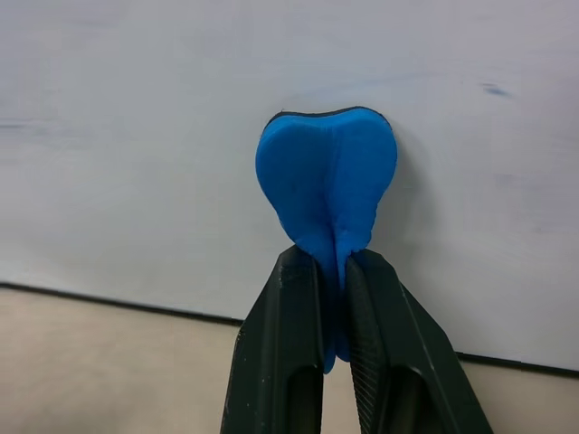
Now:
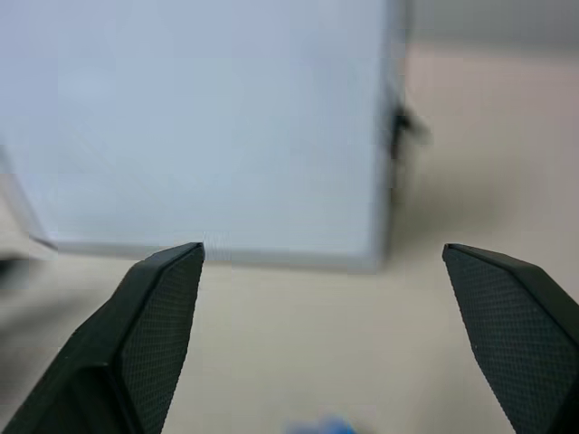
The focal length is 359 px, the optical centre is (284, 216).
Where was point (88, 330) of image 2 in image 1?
on the gripper
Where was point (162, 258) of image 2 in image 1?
on the gripper
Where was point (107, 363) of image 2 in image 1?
on the gripper
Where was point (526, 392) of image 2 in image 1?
on the gripper
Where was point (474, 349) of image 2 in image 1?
on the gripper
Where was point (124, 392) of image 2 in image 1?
on the gripper
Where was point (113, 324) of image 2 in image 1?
on the gripper
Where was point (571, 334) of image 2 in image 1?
on the gripper
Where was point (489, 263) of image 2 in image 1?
on the gripper
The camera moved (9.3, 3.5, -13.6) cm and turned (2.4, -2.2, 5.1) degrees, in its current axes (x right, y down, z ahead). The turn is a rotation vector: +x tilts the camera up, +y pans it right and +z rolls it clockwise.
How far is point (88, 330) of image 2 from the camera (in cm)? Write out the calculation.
Match in image 1: it moves with the camera, so can't triangulate
Estimated depth: about 6.0 cm
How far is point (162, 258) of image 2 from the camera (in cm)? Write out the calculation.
Match in image 1: it moves with the camera, so can't triangulate
Estimated depth: about 8.2 cm
